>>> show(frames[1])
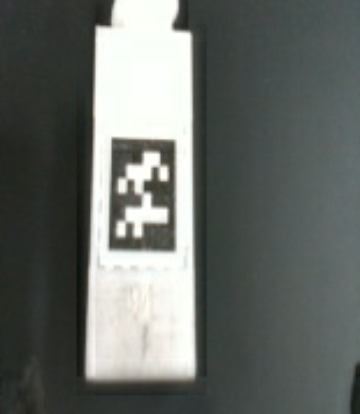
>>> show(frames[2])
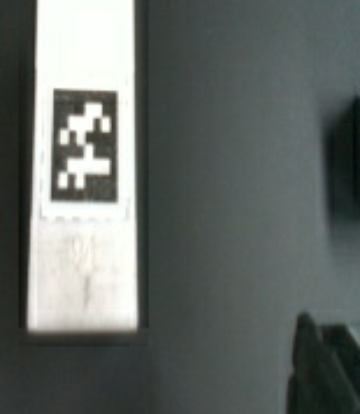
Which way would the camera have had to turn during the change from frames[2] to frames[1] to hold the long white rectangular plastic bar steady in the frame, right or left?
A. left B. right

B.

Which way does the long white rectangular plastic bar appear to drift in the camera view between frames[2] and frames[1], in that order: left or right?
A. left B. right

B.

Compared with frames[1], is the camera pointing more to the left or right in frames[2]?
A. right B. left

A.

